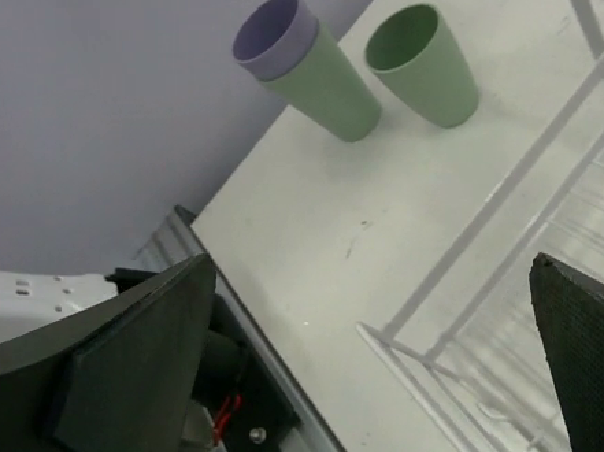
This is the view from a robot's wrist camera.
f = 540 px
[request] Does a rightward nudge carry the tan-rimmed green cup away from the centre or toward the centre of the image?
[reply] Away from the centre.
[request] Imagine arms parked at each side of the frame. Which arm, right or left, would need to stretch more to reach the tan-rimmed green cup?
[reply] Left.
